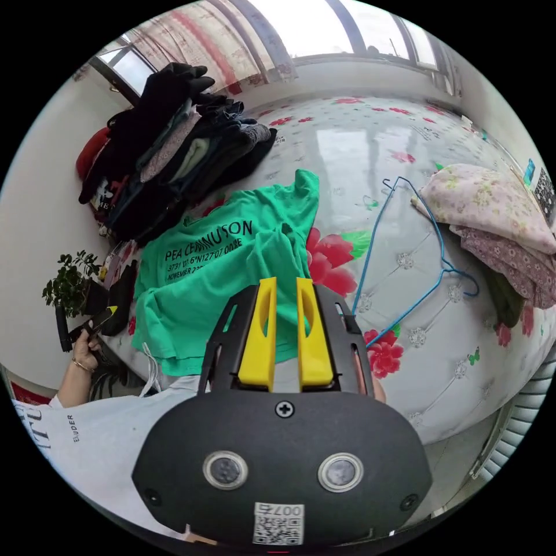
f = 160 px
more distant: the spot at pixel <325, 198> or the spot at pixel <346, 289> ... The spot at pixel <325, 198>.
the spot at pixel <325, 198> to the spot at pixel <317, 156> straight line ... 23.3 centimeters.
depth to the spot at pixel <400, 159> ... 32.8 centimeters.
depth offset the spot at pixel <158, 185> relative to the spot at pixel <228, 353> ... 37.8 centimeters.
